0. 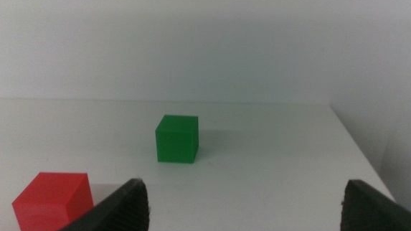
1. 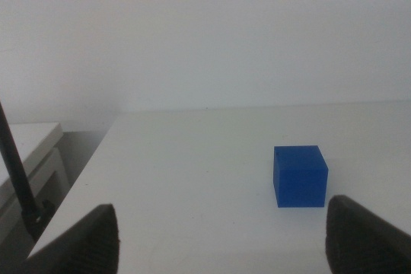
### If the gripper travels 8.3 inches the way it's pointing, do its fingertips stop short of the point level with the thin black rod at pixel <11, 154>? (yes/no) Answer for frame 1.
Yes

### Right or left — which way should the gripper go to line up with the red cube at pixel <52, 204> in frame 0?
Left

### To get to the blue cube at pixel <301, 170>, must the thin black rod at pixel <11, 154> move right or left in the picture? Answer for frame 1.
Right

